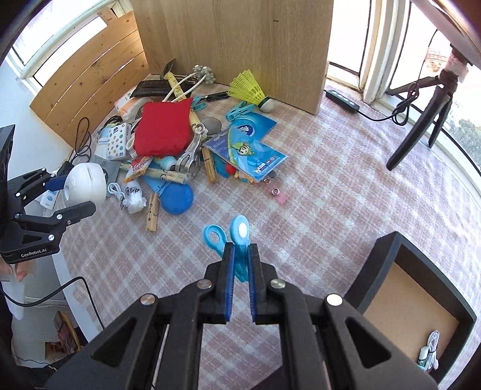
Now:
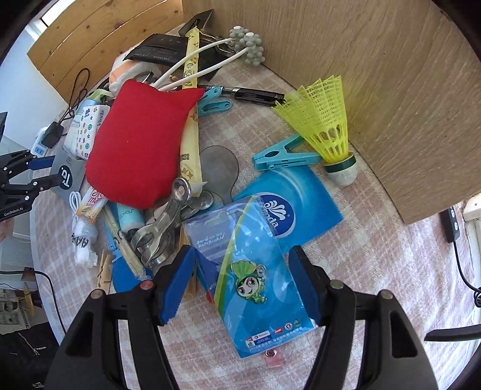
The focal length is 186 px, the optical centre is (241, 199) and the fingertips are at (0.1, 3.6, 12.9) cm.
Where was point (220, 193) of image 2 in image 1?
[215, 133]
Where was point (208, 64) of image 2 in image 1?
[185, 89]
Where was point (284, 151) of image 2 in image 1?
[238, 108]
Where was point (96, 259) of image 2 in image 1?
[145, 202]
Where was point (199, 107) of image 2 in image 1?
[192, 107]
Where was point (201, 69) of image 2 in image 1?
[185, 91]
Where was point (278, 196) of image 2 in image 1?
[242, 125]
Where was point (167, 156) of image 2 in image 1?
[185, 126]
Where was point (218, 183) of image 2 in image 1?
[213, 130]
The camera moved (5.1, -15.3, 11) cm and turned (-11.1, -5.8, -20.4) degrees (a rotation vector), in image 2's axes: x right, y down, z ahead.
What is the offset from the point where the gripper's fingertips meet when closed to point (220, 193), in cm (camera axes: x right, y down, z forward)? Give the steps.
Same point in image 1: (215, 133)
Lens distortion: too large to triangulate
Estimated depth ≈ 14.2 cm
Right of the camera = (x − centre x) × depth ÷ focal length = (220 − 241) × 14.2 ÷ 186 = -1.6 cm
Down from the camera = (y − centre y) × depth ÷ focal length = (193 − 199) × 14.2 ÷ 186 = -0.5 cm
Offset = (right, down, depth) − fingertips = (-1.6, -0.5, 14.2) − (0.1, 3.6, 12.9) = (-1.7, -4.1, 1.3) cm
Is that point where the fingertips would close? no
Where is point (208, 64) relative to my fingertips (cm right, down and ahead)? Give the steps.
Same point in image 1: (185, 89)
Lens distortion: too large to triangulate
Estimated depth ≈ 17.9 cm
Right of the camera ≈ -4.0 cm
Down from the camera ≈ -16.5 cm
Offset = (right, down, depth) − fingertips = (-4.0, -16.5, 17.9) − (0.1, 3.6, 12.9) = (-4.1, -20.1, 5.0) cm
Is that point where the fingertips would close? no
